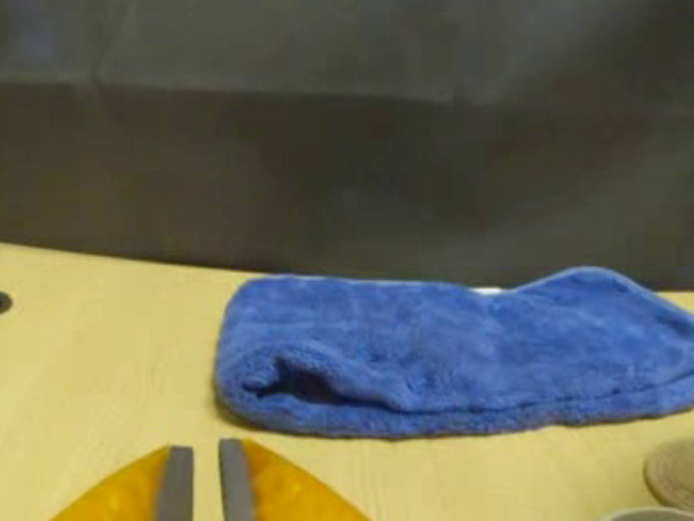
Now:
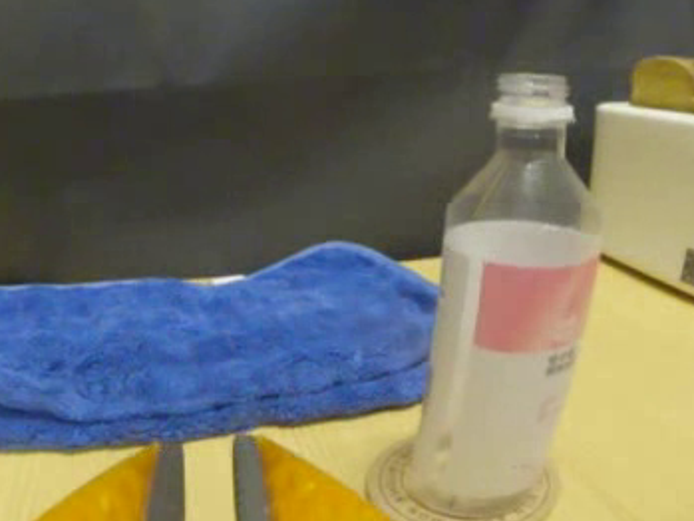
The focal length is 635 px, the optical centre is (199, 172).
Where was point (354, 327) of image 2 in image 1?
[623, 343]
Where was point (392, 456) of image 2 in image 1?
[651, 459]
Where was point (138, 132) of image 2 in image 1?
[428, 142]
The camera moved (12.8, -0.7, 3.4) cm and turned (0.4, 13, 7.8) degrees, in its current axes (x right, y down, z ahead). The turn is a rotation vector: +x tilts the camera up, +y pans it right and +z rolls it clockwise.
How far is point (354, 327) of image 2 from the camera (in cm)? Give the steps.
Match in image 1: (623, 343)
Lens distortion: too large to triangulate
Estimated depth: about 38.8 cm
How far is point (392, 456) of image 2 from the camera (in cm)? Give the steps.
Match in image 1: (651, 459)
Lens distortion: too large to triangulate
Estimated depth: about 28.2 cm
